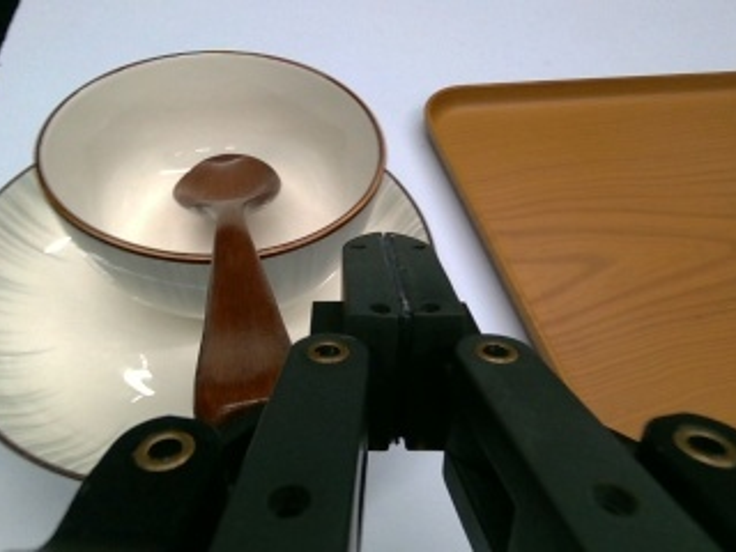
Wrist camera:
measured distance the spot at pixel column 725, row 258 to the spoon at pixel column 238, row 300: 255 millimeters
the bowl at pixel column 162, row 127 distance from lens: 201 millimeters
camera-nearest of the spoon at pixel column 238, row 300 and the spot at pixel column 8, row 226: The spoon at pixel column 238, row 300
